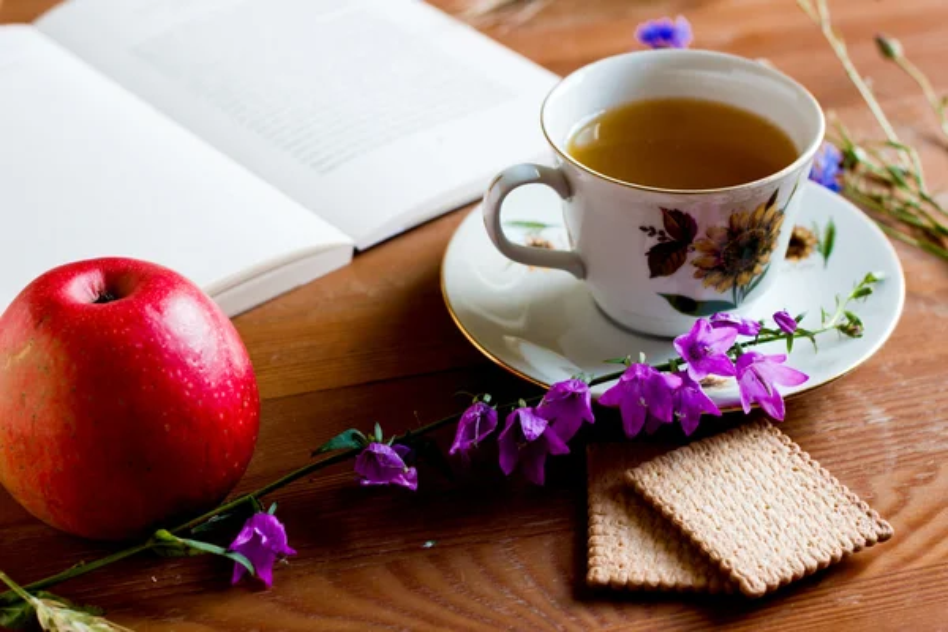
1. I need to know: is the cup handle over 10 inches from the camera?
[1] No [2] Yes
[2]
2. Estimate the distance that separates the saucer at (x=586, y=337) and the white teacup with floral pattern at (x=661, y=225).
[1] 1.3 inches [2] 1.9 inches
[2]
3. depth from camera for the white teacup with floral pattern at (x=661, y=225)
[1] 18.0 inches [2] 12.4 inches
[1]
4. The square cracker at (x=757, y=506) from the cup handle at (x=498, y=228), distance?
[1] 4.5 inches [2] 6.4 inches [3] 9.1 inches
[1]
5. Not the pixel distance, the real one: how far is point (x=397, y=416) from point (x=97, y=27)?
[1] 10.6 inches [2] 5.6 inches
[1]
6. What is the distance between point (x=683, y=233) and point (x=283, y=49), measured point to point?
[1] 20.6 inches [2] 9.8 inches
[2]
7. what is distance of the square cracker at (x=757, y=506) to the camera
[1] 8.3 inches [2] 16.7 inches
[2]
